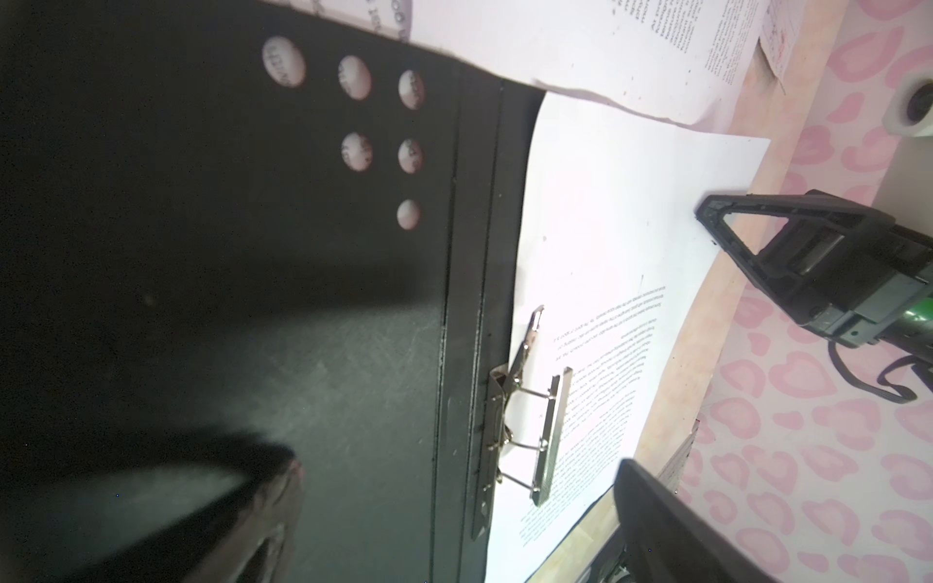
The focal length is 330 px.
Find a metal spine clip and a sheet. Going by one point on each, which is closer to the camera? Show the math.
Metal spine clip: pixel (503, 377), depth: about 14.1 cm
Sheet: pixel (617, 251), depth: about 17.8 cm
Depths: 14.1 < 17.8
Closer to the camera: metal spine clip
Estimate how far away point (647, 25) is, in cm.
13.8
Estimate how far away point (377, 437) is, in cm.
10.5
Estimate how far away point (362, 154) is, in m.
0.076
